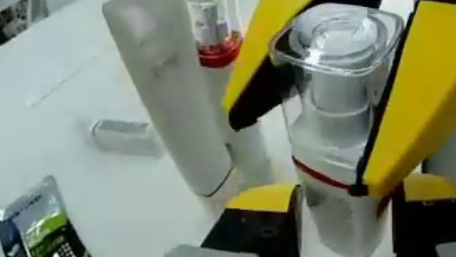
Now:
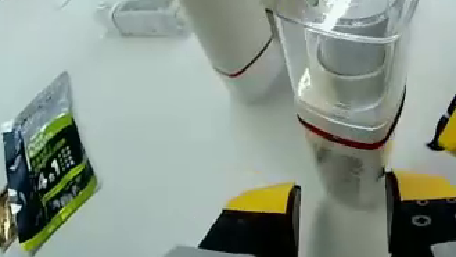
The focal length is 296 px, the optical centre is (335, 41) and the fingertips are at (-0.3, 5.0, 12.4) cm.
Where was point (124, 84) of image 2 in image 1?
[111, 194]
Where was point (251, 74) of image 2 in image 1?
[221, 195]
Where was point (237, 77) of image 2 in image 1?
[211, 197]
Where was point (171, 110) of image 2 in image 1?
[157, 219]
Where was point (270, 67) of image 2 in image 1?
[234, 190]
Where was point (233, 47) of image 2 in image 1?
[204, 171]
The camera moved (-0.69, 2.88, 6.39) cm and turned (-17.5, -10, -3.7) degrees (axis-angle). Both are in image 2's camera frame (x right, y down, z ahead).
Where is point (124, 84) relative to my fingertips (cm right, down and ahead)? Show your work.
In image 1: (111, 194)
Lens distortion: too large to triangulate
Depth: about 20.0 cm
Right of the camera: about -17.8 cm
Down from the camera: about 3.6 cm
From the fingertips = (right, down, depth) - fingertips = (-17.8, 3.6, 20.0) - (-0.3, 5.0, 12.4) = (-17.5, -1.4, 7.6) cm
Between the fingers? no
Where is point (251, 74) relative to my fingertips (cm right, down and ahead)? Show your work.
In image 1: (221, 195)
Lens distortion: too large to triangulate
Depth: about 16.8 cm
Right of the camera = (x - centre x) * depth / focal length = (251 - 335) * 16.8 / 296 = -4.8 cm
Down from the camera = (y - centre y) * depth / focal length = (74 - 41) * 16.8 / 296 = 1.9 cm
From the fingertips = (right, down, depth) - fingertips = (-4.8, 1.9, 16.8) - (-0.3, 5.0, 12.4) = (-4.5, -3.1, 4.4) cm
Between the fingers? no
